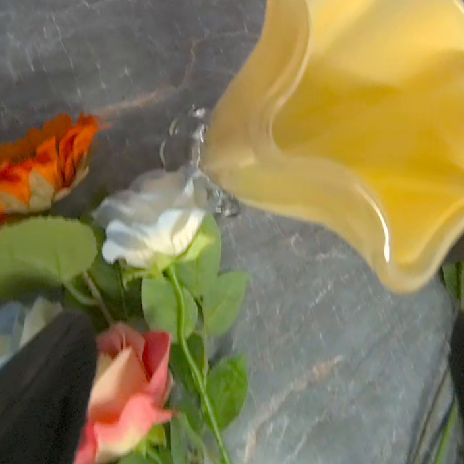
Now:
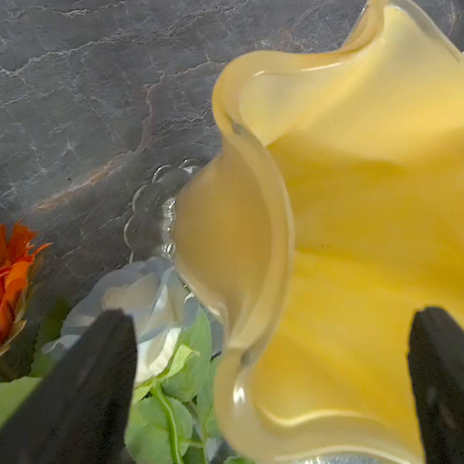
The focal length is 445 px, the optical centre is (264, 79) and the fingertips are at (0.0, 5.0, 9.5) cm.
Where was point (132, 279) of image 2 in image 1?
[165, 174]
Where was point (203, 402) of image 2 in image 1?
[208, 303]
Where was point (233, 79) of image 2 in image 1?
out of view
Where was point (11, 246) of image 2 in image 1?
[80, 121]
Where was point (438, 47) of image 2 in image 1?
out of view
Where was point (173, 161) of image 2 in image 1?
[206, 103]
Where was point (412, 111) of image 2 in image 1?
[407, 31]
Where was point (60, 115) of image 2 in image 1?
[122, 46]
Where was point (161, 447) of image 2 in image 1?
[170, 324]
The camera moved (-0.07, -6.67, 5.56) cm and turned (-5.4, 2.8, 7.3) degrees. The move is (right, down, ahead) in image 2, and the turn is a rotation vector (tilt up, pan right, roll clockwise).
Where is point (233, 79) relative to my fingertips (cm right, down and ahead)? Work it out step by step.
Match in image 1: out of view, so can't triangulate
Estimated depth ≈ 12.3 cm
Right of the camera = (x - centre x) · depth / focal length = (233 - 264) · 12.3 / 445 = -0.9 cm
Down from the camera = (y - centre y) · depth / focal length = (79 - 79) · 12.3 / 445 = 0.0 cm
From the fingertips = (right, down, depth) - fingertips = (-0.9, 0.0, 12.3) - (0.0, 5.0, 9.5) = (-0.9, -5.0, 2.8) cm
Between the fingers? no
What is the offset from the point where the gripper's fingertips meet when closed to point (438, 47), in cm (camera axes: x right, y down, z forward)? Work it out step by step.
Match in image 1: out of view, so can't triangulate
Estimated depth ≈ 16.3 cm
Right of the camera = (x - centre x) · depth / focal length = (438 - 264) · 16.3 / 445 = 6.4 cm
Down from the camera = (y - centre y) · depth / focal length = (47 - 79) · 16.3 / 445 = -1.2 cm
From the fingertips = (right, down, depth) - fingertips = (6.4, -1.2, 16.3) - (0.0, 5.0, 9.5) = (6.4, -6.2, 6.8) cm
Between the fingers? no
